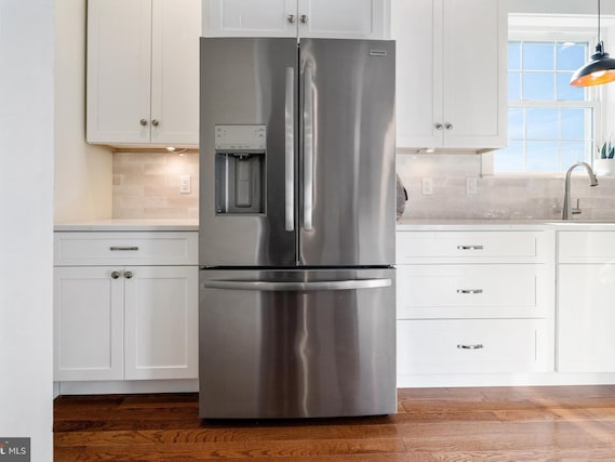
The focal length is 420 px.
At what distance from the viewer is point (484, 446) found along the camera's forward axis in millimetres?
1761

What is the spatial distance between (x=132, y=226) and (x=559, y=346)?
233 cm

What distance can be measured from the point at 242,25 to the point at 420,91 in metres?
1.09

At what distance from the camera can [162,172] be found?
2.72m

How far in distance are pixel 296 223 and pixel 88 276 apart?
1.08 m

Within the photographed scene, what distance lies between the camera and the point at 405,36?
2487mm

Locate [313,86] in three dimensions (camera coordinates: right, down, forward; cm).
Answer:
(3, -65, 188)

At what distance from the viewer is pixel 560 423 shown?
1.97 meters

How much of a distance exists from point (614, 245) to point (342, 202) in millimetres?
1583

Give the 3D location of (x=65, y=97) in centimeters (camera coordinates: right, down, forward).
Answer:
(-125, -69, 216)

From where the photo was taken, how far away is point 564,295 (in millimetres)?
2286

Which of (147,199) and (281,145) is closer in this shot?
(281,145)

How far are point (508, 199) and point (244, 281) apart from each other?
6.54 feet

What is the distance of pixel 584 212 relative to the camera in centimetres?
291

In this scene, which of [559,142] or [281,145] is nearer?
[281,145]

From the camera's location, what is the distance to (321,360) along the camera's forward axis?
1.90 metres

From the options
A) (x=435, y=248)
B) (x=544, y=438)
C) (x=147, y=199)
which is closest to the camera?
(x=544, y=438)

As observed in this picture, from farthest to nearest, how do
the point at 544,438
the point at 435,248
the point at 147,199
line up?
the point at 147,199 → the point at 435,248 → the point at 544,438

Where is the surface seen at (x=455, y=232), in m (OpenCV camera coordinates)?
(0.79, 0.01, 2.26)

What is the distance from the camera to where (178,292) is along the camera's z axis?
2.12 metres

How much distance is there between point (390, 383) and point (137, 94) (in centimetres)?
205

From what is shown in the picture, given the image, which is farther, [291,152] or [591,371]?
[591,371]

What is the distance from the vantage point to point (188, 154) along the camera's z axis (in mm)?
2727
